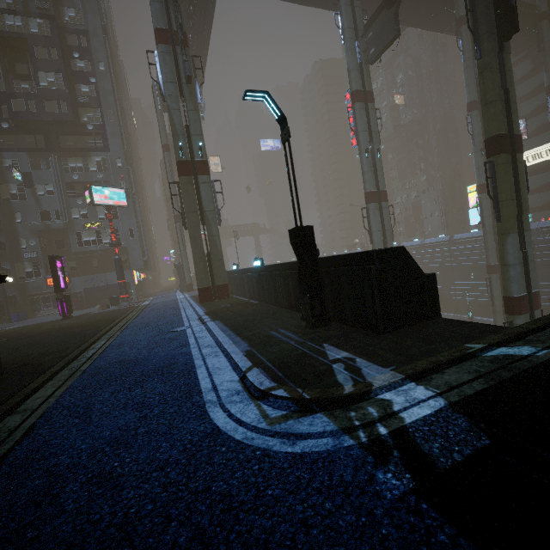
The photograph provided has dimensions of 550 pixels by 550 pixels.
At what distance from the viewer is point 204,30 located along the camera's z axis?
31.0 m

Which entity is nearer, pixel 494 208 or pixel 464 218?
pixel 494 208

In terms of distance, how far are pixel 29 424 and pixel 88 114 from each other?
41.4 meters

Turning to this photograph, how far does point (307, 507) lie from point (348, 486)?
16.3 inches

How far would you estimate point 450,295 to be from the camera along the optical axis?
163 feet

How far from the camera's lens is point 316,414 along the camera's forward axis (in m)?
3.67

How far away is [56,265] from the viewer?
74.5 feet

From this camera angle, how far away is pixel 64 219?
32594 mm

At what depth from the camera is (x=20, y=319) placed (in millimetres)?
29609

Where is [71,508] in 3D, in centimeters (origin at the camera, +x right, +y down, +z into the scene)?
(-200, 229, 270)

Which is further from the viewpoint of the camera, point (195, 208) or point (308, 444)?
point (195, 208)

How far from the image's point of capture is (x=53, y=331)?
16531 millimetres

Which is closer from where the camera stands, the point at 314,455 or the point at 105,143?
the point at 314,455

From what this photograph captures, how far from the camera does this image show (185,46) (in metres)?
19.4

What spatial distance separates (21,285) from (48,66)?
25.2 m

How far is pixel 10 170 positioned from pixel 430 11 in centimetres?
5279

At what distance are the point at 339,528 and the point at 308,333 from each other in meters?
5.48

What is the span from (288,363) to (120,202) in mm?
28825

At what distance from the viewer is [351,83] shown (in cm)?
2455

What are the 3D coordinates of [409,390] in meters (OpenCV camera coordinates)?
(1.90, 1.64, 3.89)

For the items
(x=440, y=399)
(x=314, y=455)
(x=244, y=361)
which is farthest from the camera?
(x=244, y=361)

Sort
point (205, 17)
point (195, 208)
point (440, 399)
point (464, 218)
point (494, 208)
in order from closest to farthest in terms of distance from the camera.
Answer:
point (440, 399) → point (494, 208) → point (195, 208) → point (205, 17) → point (464, 218)

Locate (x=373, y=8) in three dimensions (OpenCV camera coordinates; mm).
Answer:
(11277, -30580, 31516)
